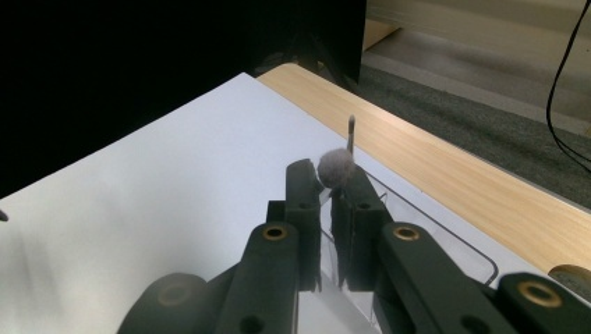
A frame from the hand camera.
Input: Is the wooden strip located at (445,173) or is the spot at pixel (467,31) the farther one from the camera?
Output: I'd go with the spot at pixel (467,31).
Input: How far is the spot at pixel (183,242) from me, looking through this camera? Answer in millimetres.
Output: 340 millimetres, roughly.
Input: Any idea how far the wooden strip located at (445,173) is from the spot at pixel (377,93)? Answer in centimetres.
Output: Around 124 centimetres.
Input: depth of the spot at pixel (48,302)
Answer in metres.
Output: It's about 0.32 metres away.
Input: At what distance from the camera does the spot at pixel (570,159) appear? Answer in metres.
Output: Roughly 1.10 metres from the viewpoint.
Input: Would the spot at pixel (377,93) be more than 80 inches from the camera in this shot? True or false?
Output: False
